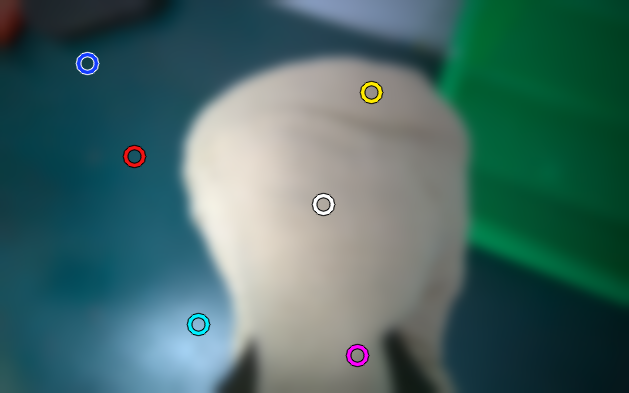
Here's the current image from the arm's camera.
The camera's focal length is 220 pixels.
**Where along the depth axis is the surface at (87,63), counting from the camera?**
13.4 inches.

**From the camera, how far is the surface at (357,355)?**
2.3 inches.

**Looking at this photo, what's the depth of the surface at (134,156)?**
12.2 inches.

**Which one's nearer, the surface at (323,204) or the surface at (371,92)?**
The surface at (323,204).

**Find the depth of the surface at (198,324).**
10.5 inches.

